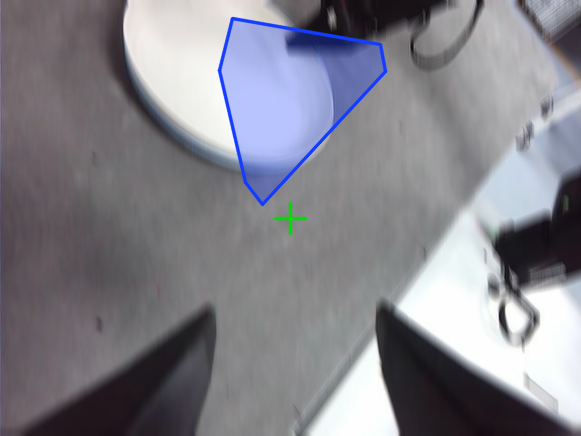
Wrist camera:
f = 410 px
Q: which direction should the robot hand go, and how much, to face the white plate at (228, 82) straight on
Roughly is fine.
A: 7 centimetres left and 5 centimetres up.
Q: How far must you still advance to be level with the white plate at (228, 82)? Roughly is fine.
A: 31 centimetres along the approach axis.
